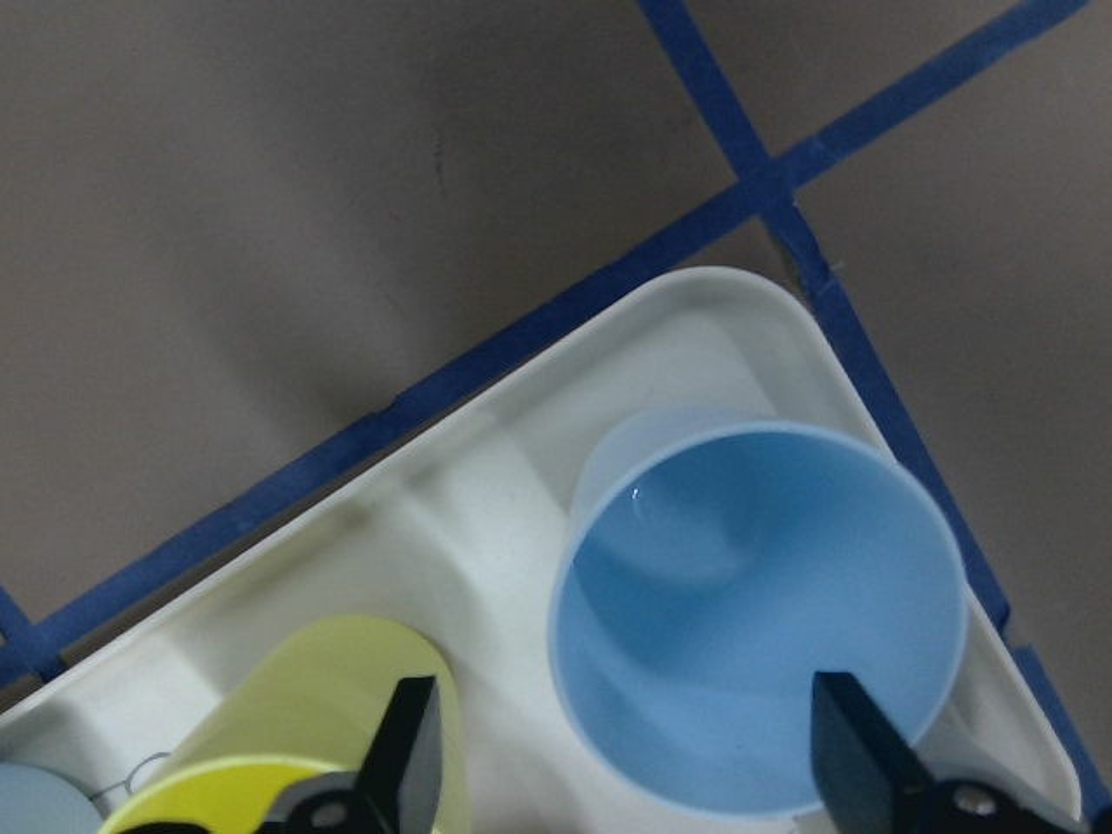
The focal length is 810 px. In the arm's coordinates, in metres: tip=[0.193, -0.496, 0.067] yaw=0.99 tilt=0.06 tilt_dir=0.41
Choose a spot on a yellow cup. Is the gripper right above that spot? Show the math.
Yellow cup: at (280, 732)
Where the gripper would land: (617, 685)
Gap right in the picture: about -0.067 m
Gap up in the picture: about -0.001 m
Picture right, in the arm's axes = (cos(yaw), sin(yaw)) = (cos(0.99), sin(0.99)) = (0.549, 0.836)
Picture up, in the arm's axes = (-sin(yaw), cos(yaw)) = (-0.836, 0.549)
Move = gap right * picture right + gap up * picture up = -0.067 * (0.549, 0.836) + (-0.001) * (-0.836, 0.549) = (-0.036, -0.057) m
New position = tip + move = (0.193, -0.496) + (-0.036, -0.057) = (0.157, -0.553) m
Length of the move = sqrt((-0.036)^2 + (-0.057)^2) = 0.067 m
Lined up (within 0.02 m)? 0.067 >= 0.02, so no
